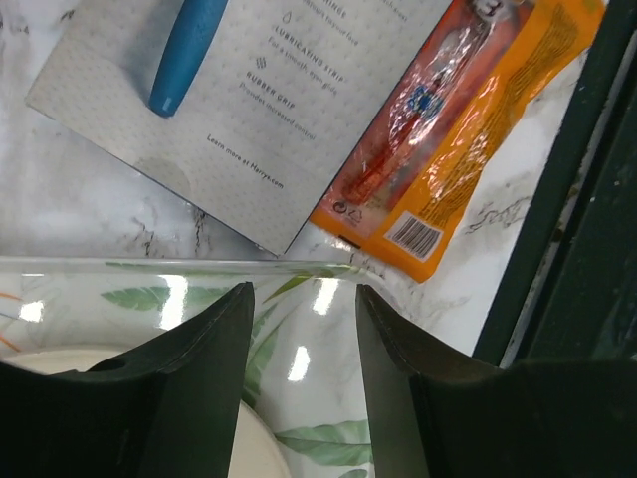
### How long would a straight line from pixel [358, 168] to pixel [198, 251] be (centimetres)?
8.9

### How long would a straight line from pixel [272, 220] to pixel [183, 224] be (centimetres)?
5.5

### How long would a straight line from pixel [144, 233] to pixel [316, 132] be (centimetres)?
9.7

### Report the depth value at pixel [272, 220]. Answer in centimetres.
16.2

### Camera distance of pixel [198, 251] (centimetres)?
19.4

